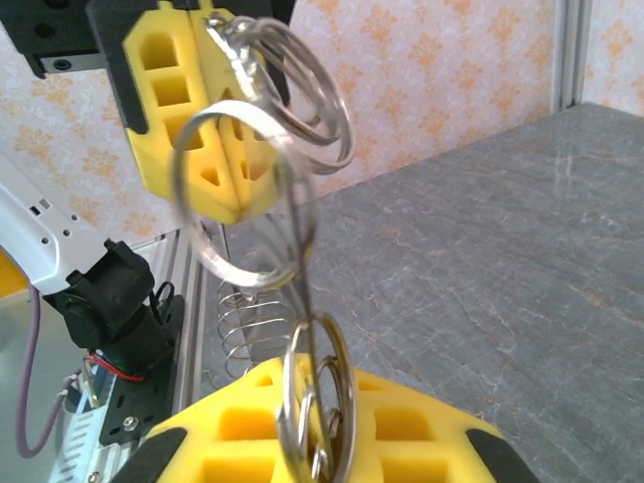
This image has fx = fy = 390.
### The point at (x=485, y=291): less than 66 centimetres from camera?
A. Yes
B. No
A

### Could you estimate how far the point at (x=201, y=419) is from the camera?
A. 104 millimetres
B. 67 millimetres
B

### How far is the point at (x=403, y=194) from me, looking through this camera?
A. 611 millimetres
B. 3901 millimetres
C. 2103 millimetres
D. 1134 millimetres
A

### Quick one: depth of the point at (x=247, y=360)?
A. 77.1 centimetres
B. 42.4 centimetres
B

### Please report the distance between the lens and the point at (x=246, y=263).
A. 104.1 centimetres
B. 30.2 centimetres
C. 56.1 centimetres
C

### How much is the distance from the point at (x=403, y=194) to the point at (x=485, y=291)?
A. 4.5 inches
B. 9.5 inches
B

